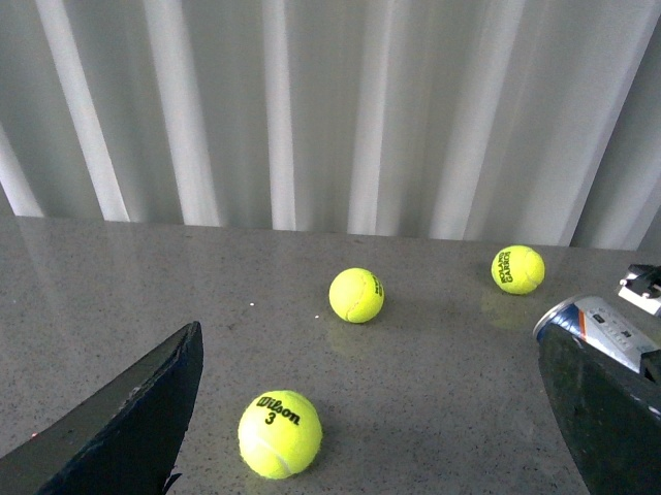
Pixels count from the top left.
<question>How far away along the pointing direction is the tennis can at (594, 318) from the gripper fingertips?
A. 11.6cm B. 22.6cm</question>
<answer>B</answer>
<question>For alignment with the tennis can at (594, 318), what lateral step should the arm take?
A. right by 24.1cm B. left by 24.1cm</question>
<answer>A</answer>
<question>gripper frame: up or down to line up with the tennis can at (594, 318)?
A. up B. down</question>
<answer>B</answer>
